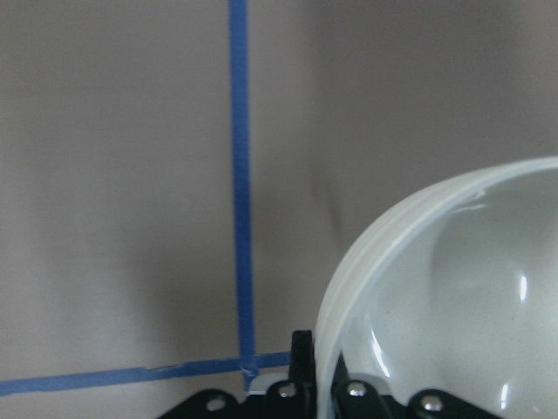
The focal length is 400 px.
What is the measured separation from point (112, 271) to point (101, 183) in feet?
0.167

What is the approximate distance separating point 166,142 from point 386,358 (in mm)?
162

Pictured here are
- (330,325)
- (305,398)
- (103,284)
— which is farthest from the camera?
(103,284)

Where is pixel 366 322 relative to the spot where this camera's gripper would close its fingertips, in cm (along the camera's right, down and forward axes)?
(2.8, -0.4, 3.2)

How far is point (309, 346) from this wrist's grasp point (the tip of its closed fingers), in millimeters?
18

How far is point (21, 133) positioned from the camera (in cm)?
21.5

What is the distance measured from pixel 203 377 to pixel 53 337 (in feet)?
0.302

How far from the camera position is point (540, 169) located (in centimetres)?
13.5

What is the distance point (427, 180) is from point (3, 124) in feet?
0.791

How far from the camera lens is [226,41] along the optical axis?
220 mm

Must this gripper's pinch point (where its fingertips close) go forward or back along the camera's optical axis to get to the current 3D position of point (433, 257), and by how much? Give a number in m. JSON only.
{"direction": "forward", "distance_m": 0.030}

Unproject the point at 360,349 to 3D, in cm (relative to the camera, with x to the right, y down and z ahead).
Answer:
(3.8, 6.6, 19.4)

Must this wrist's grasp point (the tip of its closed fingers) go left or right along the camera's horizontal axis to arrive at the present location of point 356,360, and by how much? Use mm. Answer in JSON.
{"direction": "right", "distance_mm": 23}

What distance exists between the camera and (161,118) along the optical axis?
223 mm

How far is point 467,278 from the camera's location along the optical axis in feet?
0.641

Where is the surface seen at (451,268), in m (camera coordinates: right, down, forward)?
(0.082, 0.028, 0.195)

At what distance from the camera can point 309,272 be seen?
0.821 ft

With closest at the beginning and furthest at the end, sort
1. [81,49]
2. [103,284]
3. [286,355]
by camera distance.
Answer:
[81,49] < [103,284] < [286,355]

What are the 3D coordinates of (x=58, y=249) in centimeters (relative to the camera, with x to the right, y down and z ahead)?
(-12.6, 2.2, 22.9)

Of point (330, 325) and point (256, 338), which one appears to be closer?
point (330, 325)

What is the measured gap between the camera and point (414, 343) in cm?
19.8

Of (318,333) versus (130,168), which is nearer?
(318,333)

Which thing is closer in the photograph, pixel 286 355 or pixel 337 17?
pixel 337 17

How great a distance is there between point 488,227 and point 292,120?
0.382 ft

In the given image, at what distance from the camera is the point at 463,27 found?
23.5 centimetres

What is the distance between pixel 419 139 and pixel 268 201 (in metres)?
0.098

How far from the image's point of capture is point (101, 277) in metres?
0.235
